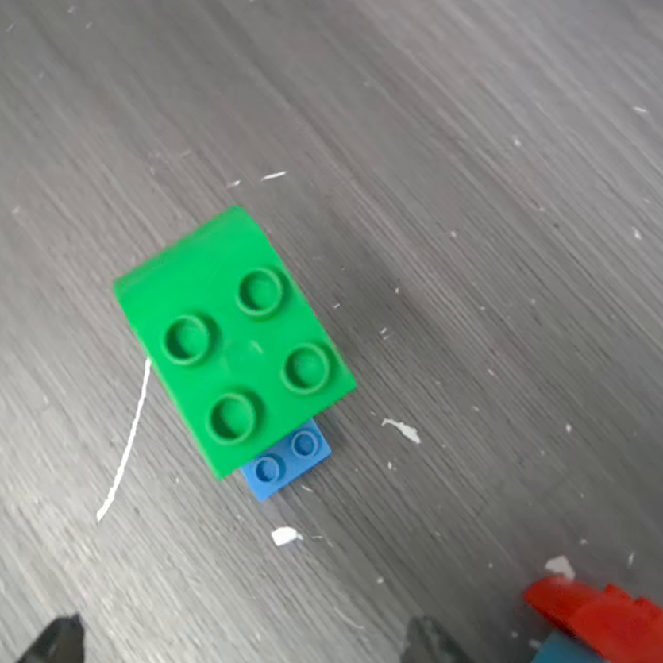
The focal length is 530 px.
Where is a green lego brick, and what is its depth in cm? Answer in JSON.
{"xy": [227, 328], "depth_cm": 10.2}
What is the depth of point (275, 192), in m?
0.23
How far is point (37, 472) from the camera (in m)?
0.21
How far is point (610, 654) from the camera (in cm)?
16.9
